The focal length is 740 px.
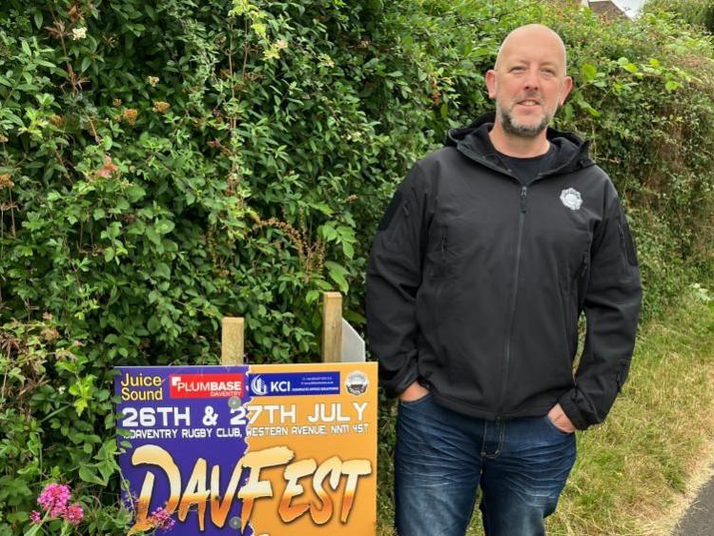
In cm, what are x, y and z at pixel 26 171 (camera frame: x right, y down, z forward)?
(-98, -29, 226)

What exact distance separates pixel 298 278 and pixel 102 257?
72 centimetres

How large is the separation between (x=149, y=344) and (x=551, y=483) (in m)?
1.43

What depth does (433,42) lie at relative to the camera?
3610 mm

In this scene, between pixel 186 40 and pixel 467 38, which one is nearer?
pixel 186 40

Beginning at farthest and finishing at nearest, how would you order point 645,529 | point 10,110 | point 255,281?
point 645,529, point 255,281, point 10,110

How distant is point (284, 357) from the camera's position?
2.69 meters

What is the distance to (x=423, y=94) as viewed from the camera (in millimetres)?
3403

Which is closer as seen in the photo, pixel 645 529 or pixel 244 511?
pixel 244 511

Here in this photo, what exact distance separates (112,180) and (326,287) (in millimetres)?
869

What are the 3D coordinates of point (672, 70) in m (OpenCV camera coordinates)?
(2.57, -1.61, 5.94)

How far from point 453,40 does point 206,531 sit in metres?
2.80

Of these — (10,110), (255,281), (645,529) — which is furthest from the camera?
(645,529)

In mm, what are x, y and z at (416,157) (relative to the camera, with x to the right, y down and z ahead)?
(261, -486, 3267)

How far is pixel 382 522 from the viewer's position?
3.31m

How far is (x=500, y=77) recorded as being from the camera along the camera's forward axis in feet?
8.11

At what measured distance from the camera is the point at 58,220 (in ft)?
7.10

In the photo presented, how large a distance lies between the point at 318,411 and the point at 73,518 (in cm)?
75

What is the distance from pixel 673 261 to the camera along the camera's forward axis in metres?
6.83

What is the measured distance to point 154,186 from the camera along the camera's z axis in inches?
96.0

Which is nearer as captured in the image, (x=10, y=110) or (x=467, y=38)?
(x=10, y=110)

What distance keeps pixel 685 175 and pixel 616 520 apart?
3.94 m

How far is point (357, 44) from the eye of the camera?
3.15 metres
